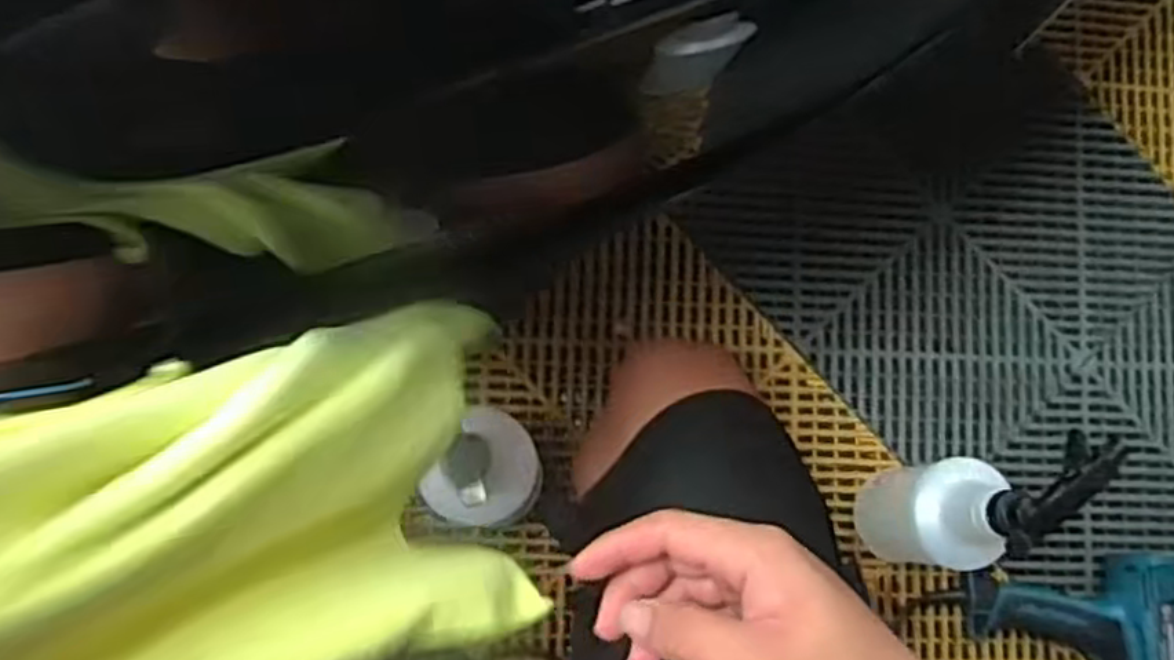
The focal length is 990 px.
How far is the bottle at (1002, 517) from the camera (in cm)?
76.1
